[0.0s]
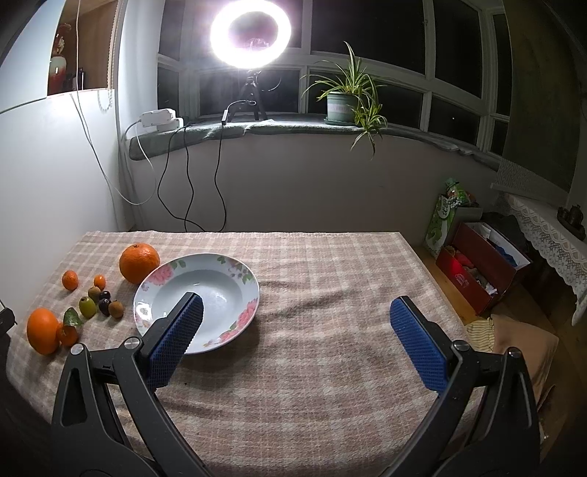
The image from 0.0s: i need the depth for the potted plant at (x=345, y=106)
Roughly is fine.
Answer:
approximately 635 mm
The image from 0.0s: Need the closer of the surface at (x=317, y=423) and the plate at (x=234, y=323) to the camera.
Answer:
the surface at (x=317, y=423)
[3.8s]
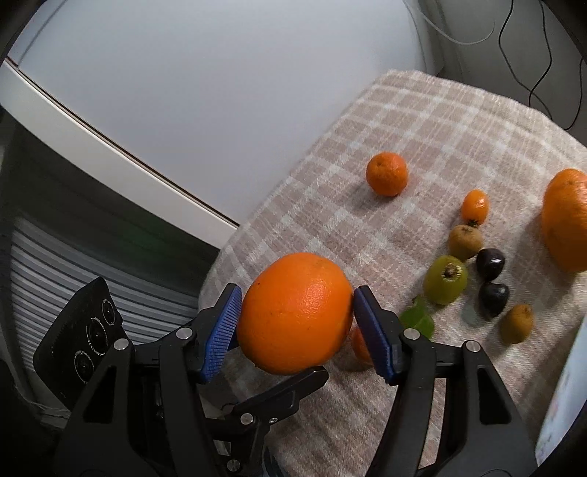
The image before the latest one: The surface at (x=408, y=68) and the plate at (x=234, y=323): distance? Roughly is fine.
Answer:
approximately 1759 mm
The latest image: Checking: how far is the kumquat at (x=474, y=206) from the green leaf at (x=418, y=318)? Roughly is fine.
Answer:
approximately 96 mm
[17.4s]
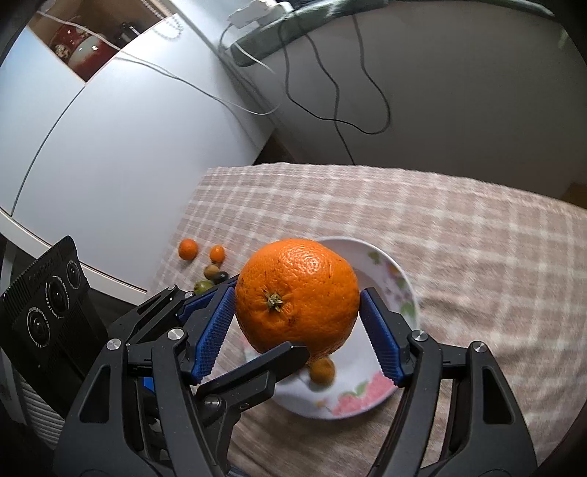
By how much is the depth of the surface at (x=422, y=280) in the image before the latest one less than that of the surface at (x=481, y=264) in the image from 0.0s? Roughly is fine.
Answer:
435 mm
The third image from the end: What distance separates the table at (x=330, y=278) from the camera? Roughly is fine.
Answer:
approximately 354 mm
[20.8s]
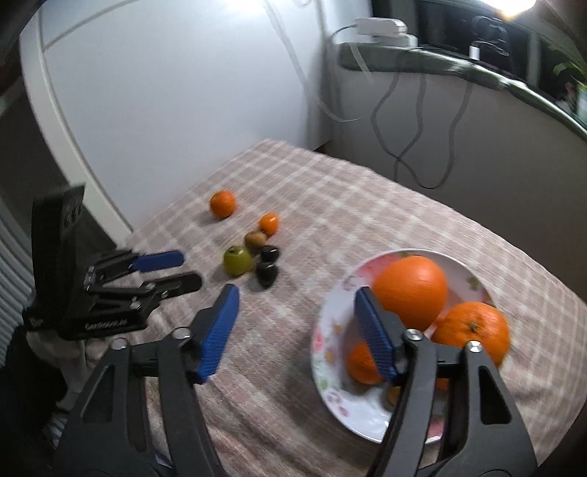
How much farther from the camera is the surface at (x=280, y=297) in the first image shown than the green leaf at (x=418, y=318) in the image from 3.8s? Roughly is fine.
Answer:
206 mm
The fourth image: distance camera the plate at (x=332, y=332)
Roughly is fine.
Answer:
approximately 171 mm
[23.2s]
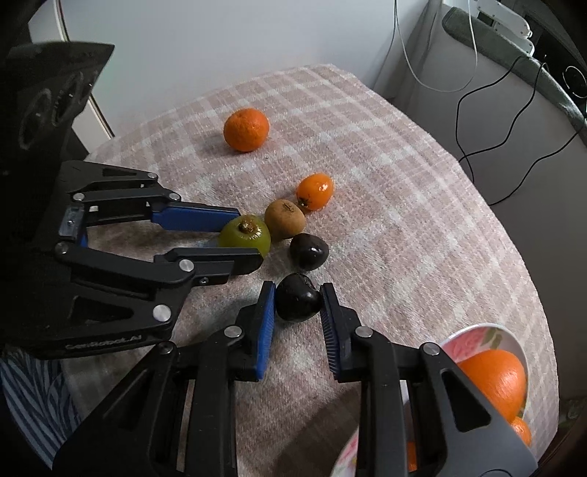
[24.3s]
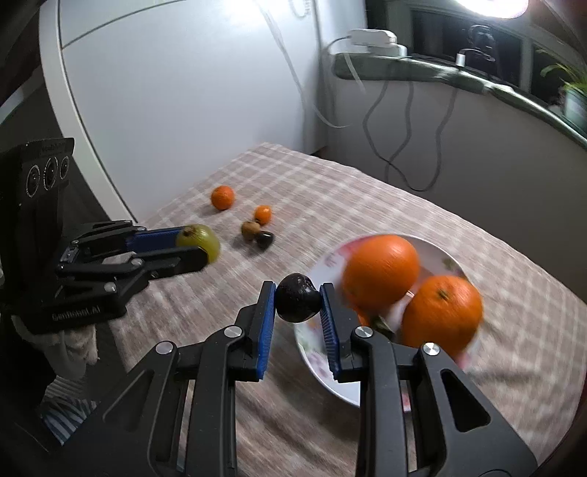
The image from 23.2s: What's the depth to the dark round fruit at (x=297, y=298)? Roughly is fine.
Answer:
approximately 110 mm
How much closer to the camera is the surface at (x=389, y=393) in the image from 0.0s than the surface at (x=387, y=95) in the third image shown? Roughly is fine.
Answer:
234 mm
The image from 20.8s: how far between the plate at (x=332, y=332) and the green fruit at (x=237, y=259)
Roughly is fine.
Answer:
approximately 128 mm
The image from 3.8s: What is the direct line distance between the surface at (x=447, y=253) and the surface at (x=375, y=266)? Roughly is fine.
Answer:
approximately 61 mm
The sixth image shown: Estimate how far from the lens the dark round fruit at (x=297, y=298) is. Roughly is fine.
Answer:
approximately 109 mm
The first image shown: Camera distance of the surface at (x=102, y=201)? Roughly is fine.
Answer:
approximately 523 mm
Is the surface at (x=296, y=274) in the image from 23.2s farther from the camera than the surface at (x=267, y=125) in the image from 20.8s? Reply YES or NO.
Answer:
NO
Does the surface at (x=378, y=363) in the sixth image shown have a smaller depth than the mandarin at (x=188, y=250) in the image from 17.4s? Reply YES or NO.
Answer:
YES
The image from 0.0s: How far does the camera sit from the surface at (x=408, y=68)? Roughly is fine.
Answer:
approximately 1122 mm
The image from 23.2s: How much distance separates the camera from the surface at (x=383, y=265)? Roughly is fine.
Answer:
approximately 150 mm
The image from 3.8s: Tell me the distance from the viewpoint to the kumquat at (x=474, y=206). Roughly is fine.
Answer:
approximately 129 mm
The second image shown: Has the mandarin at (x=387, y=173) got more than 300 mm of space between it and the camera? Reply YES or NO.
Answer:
NO
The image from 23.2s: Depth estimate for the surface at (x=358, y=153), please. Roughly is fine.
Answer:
approximately 196 mm
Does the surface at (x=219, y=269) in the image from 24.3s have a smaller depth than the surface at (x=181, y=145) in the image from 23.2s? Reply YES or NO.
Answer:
NO
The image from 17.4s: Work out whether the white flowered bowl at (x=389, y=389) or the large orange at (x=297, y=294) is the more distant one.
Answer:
the white flowered bowl
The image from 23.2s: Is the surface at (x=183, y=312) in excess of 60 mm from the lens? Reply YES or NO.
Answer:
YES
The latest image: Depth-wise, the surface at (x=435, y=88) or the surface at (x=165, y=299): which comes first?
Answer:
the surface at (x=165, y=299)
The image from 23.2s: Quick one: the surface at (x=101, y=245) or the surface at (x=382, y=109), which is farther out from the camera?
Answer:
the surface at (x=382, y=109)
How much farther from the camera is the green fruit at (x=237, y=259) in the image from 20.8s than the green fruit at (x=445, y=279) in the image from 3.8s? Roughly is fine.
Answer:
123 mm
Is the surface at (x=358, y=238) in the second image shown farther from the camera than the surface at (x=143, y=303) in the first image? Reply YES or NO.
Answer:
NO
